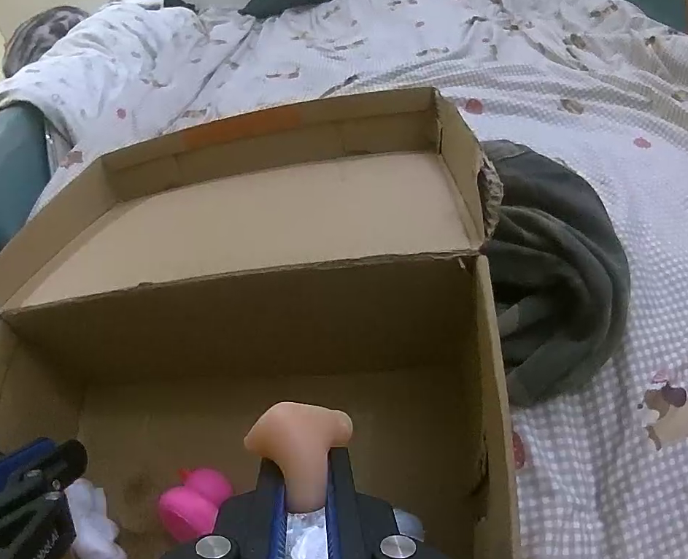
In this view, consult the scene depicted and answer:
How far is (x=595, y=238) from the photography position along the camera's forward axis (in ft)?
0.828

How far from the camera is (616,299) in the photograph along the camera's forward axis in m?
0.234

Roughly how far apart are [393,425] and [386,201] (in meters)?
0.126

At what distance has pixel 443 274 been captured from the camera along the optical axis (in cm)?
19.3

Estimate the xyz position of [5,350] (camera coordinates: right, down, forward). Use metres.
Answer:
(-0.215, 0.037, 0.224)

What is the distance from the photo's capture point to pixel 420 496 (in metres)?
0.219

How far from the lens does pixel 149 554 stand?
0.709 feet

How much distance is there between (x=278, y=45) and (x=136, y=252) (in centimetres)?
94.7

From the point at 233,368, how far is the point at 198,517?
0.330 ft

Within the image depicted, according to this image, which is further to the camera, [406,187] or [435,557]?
[406,187]

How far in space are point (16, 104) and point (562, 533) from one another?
33.18 inches

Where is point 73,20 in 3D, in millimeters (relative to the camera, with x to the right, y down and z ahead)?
(-652, -692, 849)

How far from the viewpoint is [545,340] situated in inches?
9.98

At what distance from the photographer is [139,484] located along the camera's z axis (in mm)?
247

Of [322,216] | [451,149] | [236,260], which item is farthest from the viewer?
[451,149]

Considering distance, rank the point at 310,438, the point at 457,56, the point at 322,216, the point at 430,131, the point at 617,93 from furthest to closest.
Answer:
the point at 457,56, the point at 617,93, the point at 430,131, the point at 322,216, the point at 310,438

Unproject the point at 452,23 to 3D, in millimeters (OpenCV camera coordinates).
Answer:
(255, -594, 892)

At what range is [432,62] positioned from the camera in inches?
27.31

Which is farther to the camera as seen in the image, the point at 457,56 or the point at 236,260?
the point at 457,56

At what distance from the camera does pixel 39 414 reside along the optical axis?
245 millimetres

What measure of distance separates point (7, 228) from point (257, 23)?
100.2 cm

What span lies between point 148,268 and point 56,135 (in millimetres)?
584

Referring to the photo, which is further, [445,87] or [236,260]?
[445,87]
